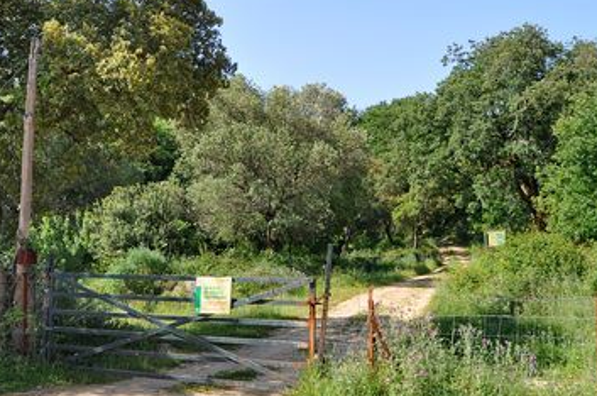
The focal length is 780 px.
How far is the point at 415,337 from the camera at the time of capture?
10438 mm

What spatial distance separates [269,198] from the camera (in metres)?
35.3

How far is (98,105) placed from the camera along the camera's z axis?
1492cm

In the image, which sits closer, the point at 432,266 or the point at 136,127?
the point at 136,127

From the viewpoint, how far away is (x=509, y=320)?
632 inches

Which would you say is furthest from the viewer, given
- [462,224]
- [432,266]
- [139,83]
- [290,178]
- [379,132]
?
[379,132]

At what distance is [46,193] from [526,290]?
19.4m

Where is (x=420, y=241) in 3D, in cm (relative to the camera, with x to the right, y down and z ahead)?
(986, 345, 6373)

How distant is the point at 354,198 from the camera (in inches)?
1684

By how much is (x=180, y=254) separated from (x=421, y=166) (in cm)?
1326

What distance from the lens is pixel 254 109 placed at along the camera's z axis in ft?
124

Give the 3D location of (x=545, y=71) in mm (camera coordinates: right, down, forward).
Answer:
(12459, -6370, 39165)

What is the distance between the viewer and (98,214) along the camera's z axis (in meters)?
36.5

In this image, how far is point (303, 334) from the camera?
20.7 metres

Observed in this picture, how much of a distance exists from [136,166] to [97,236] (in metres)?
9.04

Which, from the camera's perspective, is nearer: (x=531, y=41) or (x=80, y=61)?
(x=80, y=61)

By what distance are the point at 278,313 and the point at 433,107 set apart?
23.0 meters

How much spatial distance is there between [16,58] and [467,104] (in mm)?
26644

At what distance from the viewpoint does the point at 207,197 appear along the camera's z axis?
35075 millimetres

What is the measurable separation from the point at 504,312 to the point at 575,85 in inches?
853

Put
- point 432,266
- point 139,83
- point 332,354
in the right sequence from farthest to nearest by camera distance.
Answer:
point 432,266, point 139,83, point 332,354

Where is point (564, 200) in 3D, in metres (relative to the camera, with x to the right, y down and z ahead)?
(9.72, 0.07, 28.72)

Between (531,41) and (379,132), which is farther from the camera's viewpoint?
(379,132)
